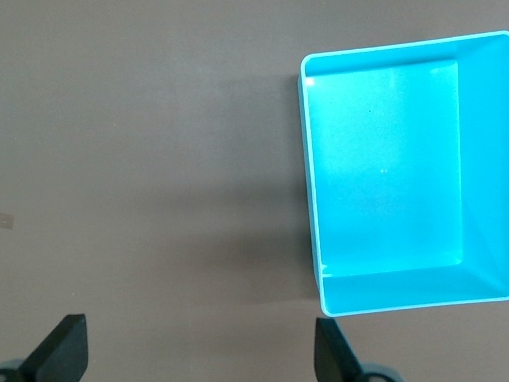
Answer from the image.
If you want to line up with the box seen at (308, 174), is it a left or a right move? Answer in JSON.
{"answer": "right"}

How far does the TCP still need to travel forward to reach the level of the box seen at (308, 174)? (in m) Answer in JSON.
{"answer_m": 0.325}

